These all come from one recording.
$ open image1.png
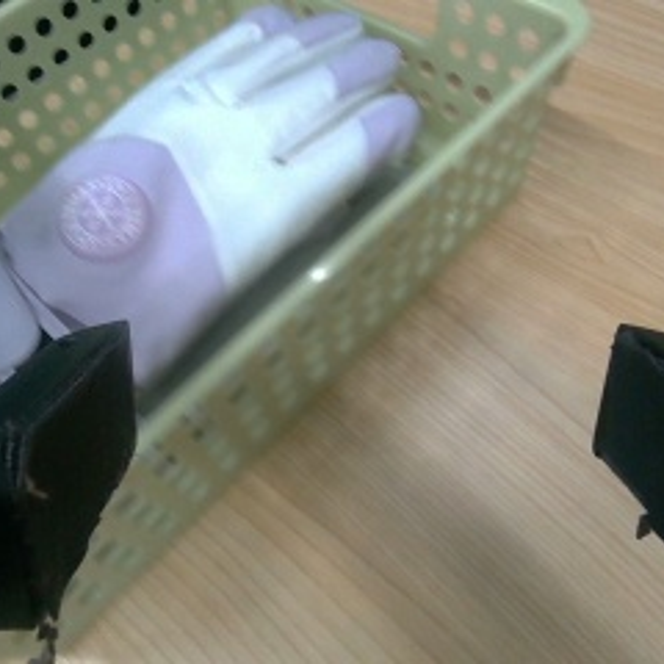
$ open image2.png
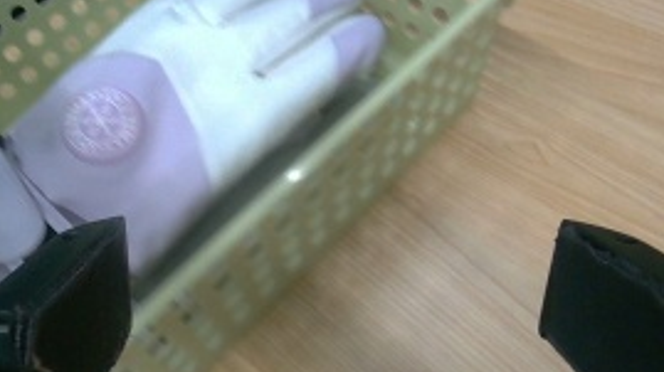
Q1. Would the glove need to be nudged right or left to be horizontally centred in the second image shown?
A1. right

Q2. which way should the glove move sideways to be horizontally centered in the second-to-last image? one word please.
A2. right

